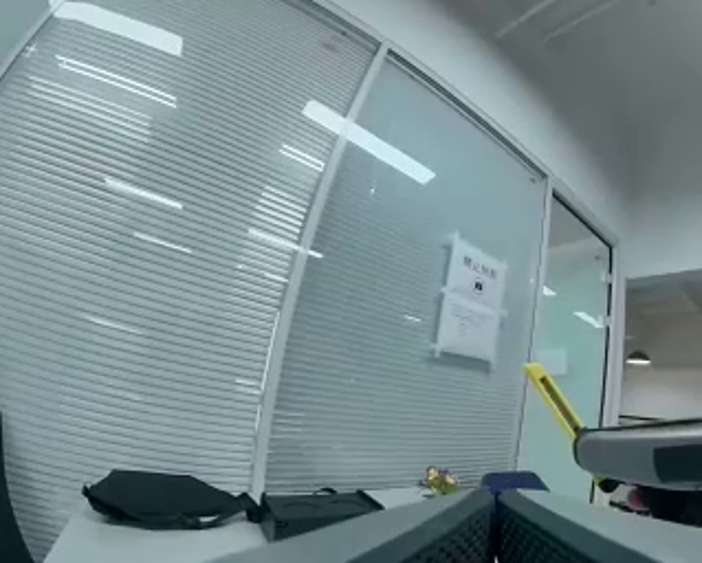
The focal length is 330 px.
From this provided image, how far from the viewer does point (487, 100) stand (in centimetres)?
147.2

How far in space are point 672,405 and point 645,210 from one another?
439.5 centimetres

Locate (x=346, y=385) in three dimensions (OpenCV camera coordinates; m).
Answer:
(-0.024, 0.314, 1.011)

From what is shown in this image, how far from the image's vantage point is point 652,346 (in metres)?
4.130

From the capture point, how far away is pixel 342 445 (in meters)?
0.968

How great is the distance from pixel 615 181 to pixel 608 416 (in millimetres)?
1780

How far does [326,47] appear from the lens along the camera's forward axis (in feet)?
3.843

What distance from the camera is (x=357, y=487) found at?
95.1cm

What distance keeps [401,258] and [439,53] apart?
39.86 inches

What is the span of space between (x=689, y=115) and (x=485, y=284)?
252.0 cm

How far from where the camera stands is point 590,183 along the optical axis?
1.768 meters

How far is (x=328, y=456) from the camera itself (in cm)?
94.7

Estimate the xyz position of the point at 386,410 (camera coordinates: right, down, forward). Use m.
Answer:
(0.097, 0.414, 1.038)

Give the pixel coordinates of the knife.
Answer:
(555, 399)

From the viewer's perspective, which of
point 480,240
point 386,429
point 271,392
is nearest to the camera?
point 271,392

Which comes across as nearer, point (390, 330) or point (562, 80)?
point (390, 330)

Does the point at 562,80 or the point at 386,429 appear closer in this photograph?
the point at 386,429

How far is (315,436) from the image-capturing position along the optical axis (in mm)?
949
